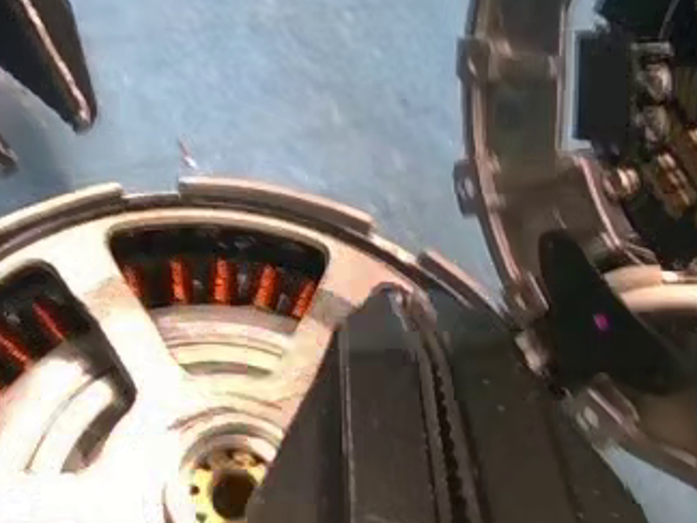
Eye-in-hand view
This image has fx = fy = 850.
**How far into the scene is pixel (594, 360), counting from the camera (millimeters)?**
Along the camera's viewing axis, pixel (594, 360) is 105 mm out.

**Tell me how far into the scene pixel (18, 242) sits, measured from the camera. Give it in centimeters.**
Seen from the camera, pixel (18, 242) lies at a depth of 10.6 cm.

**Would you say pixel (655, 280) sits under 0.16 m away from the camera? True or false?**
true

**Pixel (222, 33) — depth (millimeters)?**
Looking through the camera, pixel (222, 33) is about 193 mm away.

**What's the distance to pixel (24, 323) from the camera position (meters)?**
The distance between the lens and pixel (24, 323) is 0.105 m.

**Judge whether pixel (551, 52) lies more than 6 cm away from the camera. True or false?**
true

